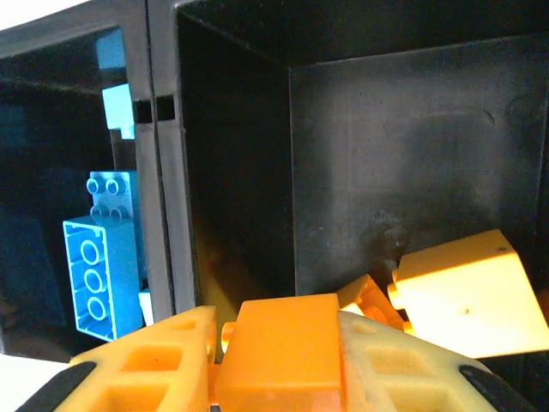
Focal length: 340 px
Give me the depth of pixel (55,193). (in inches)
Approx. 7.2 inches
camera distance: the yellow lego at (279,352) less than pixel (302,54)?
Yes
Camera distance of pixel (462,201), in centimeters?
Approx. 13.1 centimeters
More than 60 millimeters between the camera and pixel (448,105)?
Yes
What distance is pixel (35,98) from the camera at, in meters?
Approx. 0.168 meters
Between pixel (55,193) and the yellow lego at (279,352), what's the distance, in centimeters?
Approx. 16.4 centimeters
